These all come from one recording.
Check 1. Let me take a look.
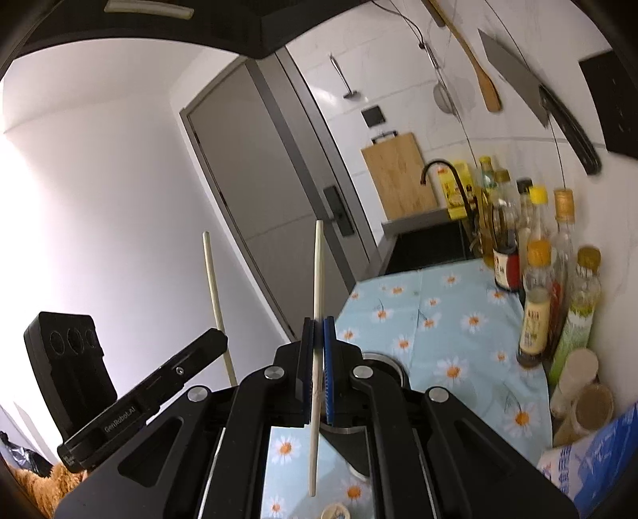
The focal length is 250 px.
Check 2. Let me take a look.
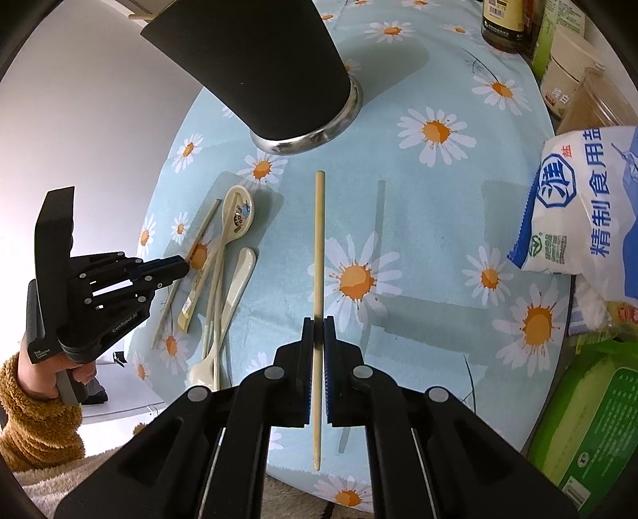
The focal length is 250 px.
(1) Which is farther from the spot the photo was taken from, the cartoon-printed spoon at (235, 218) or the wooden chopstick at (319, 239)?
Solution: The cartoon-printed spoon.
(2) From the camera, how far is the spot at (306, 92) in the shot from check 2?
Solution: 14.6 cm.
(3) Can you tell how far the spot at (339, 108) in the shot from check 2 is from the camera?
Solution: 17.6 cm.
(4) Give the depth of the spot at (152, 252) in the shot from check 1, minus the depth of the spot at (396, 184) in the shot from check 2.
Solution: 102.1 cm.
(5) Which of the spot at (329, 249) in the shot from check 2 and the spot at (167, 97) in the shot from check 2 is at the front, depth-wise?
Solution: The spot at (329, 249) in the shot from check 2.
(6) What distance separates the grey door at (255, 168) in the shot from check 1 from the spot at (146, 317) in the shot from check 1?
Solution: 106.4 cm.
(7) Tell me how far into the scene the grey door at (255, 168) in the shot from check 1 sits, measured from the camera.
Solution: 134.9 cm.
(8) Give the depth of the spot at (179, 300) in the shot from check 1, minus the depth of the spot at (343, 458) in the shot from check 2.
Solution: 113.2 cm.
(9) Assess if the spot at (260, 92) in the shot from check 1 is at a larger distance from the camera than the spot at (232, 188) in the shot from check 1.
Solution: No.
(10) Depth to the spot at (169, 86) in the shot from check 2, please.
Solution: 99.7 cm.
